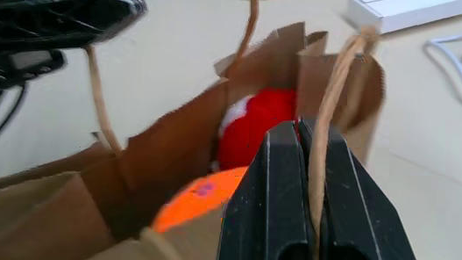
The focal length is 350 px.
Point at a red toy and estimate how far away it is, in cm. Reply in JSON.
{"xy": [246, 122], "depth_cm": 25.9}
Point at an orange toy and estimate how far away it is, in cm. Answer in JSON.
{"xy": [211, 191], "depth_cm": 20.5}
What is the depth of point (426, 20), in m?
0.522
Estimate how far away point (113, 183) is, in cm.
20.3
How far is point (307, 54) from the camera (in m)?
0.258
